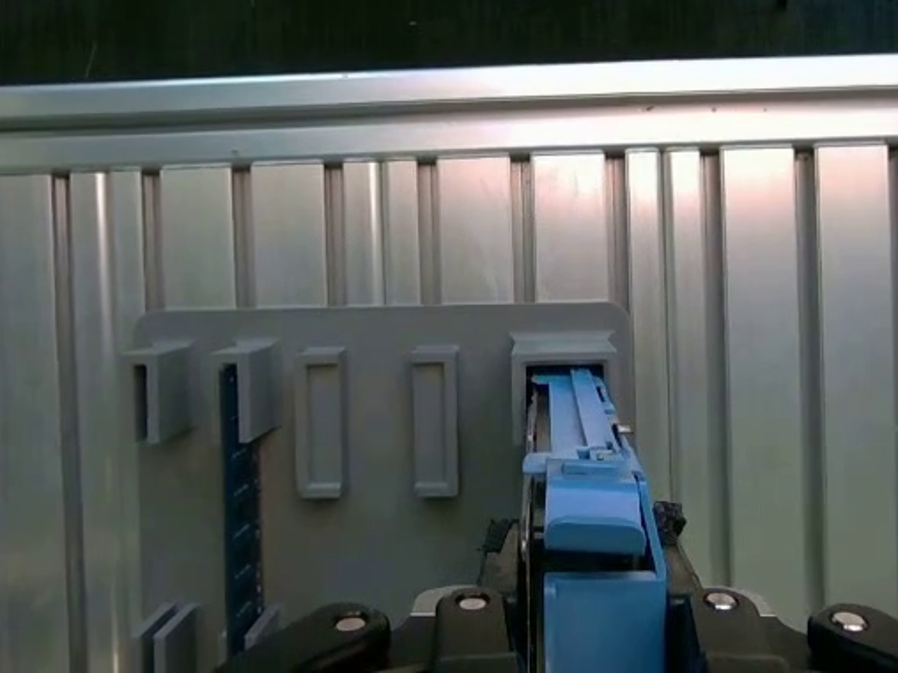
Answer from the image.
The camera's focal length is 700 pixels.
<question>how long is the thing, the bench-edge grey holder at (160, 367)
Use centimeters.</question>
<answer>3.7</answer>
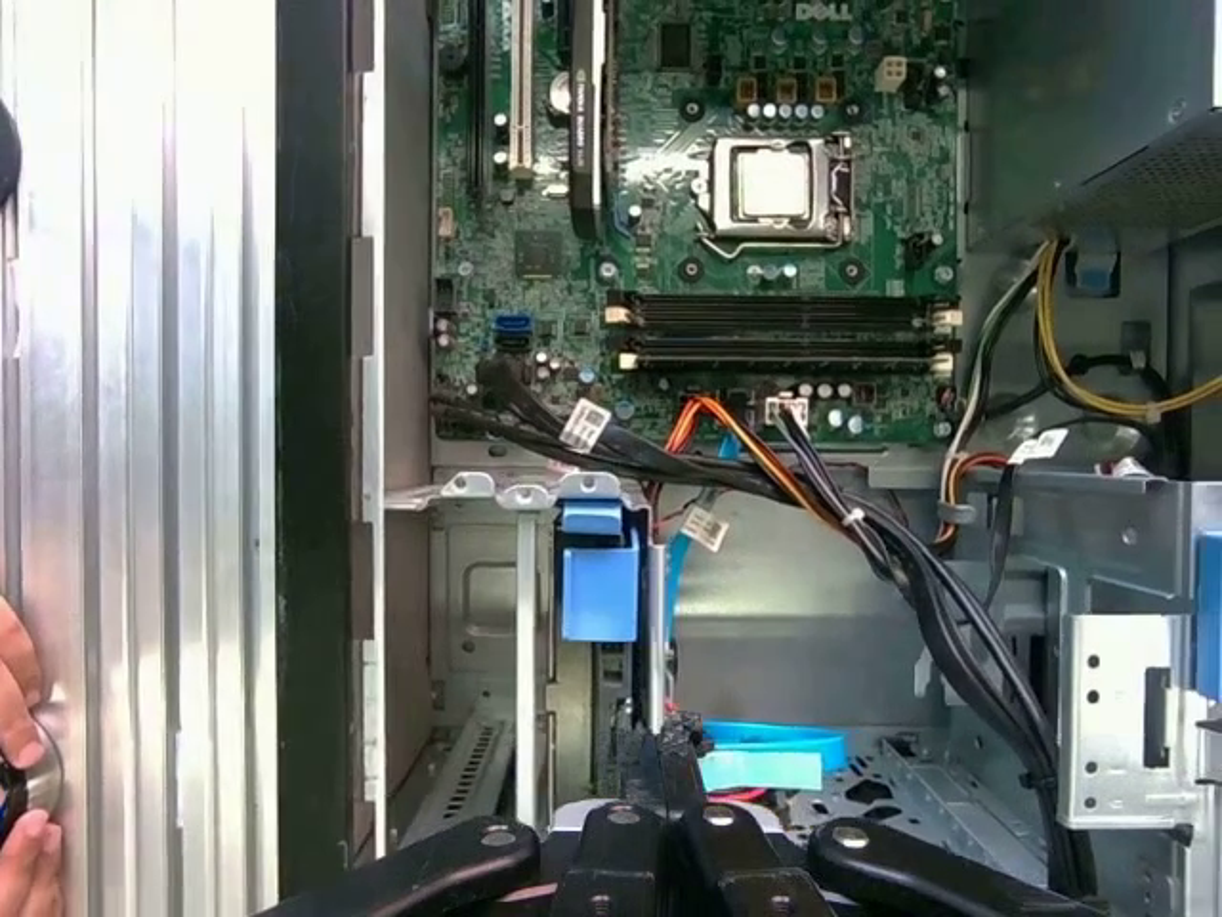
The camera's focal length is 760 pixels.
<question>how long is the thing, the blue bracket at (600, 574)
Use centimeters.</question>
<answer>4.0</answer>
